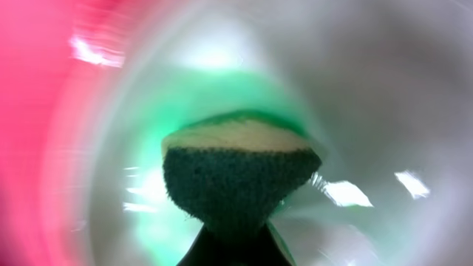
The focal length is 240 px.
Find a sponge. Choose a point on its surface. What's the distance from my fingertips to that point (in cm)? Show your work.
Where the fingertips would meet: pixel (235, 218), depth ≈ 9.5 cm
Sponge: pixel (240, 156), depth ≈ 6.5 cm
Forward = object depth − fingertip depth = 6.5 − 9.5 = -3.0 cm
Right of the fingertips ≈ 0.2 cm
Down from the fingertips ≈ -2.8 cm
Total distance = √(forward² + right² + down²) = √((-3.0)² + 0.2² + (-2.8)²) = 4.1 cm
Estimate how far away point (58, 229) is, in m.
0.089
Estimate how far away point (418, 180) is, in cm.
10.2
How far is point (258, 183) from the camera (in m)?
0.067
